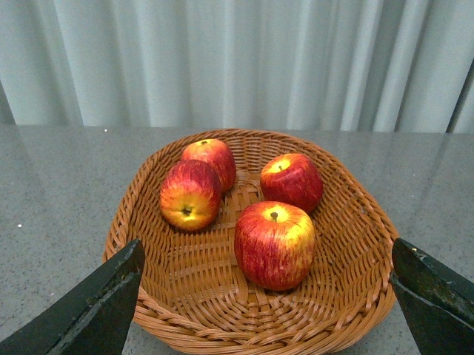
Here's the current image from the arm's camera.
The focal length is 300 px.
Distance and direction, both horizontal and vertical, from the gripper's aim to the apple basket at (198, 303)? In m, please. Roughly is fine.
0.04 meters left, 0.14 meters down
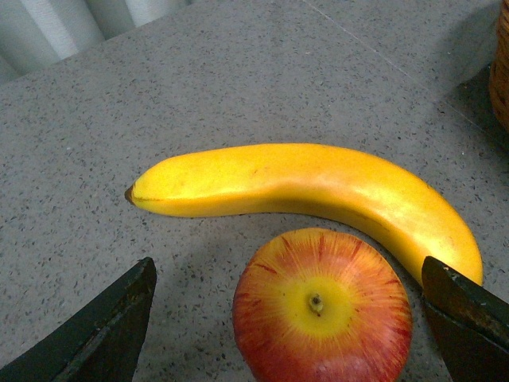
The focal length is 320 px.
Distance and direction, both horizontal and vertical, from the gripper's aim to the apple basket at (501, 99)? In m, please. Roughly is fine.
0.15 meters right, 0.02 meters up
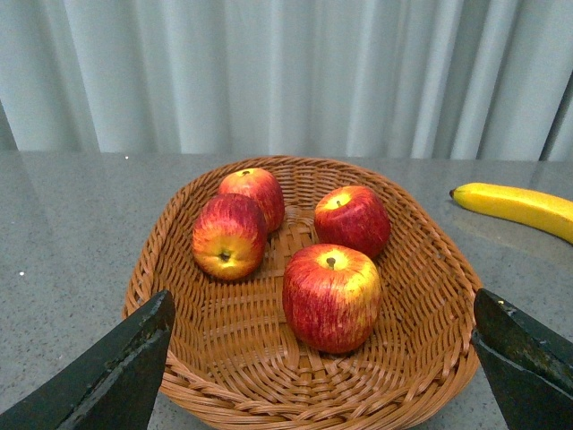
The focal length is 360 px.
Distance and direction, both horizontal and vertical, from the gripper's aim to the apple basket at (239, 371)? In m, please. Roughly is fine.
0.04 meters left, 0.14 meters down
